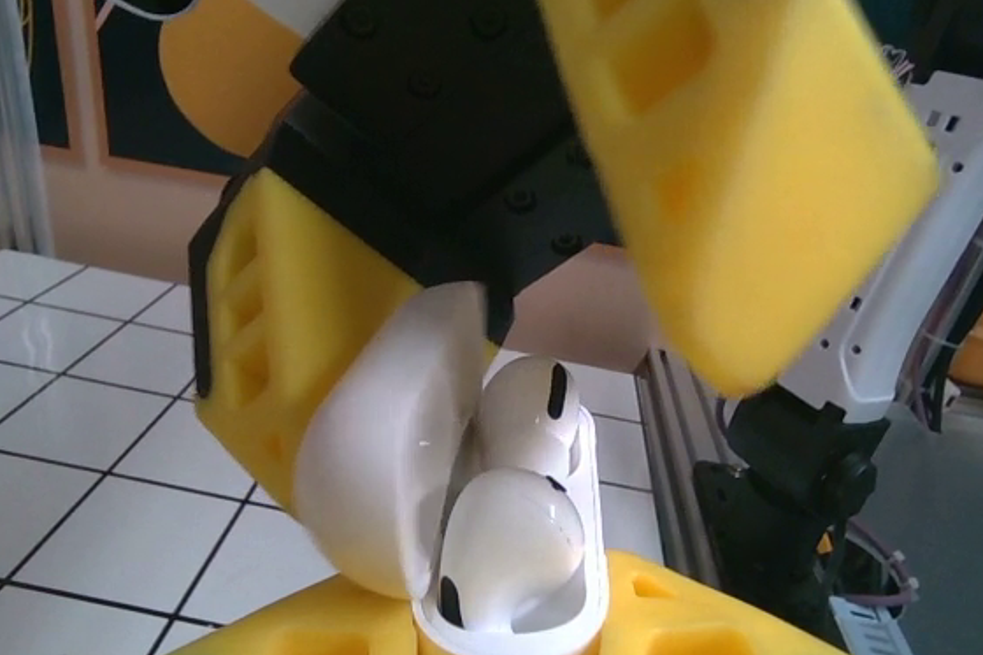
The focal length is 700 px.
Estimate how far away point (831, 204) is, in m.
0.06
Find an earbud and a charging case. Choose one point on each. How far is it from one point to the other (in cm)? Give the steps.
Earbud: pixel (515, 525), depth ≈ 7.1 cm
Charging case: pixel (387, 460), depth ≈ 7.3 cm
Offset in the image plane ≈ 1.5 cm
Depth offset = 7.3 - 7.1 = 0.2 cm
Straight-line distance = √(offset in the image plane² + depth offset²) = √(1.5² + 0.2²) = 1.5 cm
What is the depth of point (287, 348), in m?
0.10
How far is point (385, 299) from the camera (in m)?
0.12
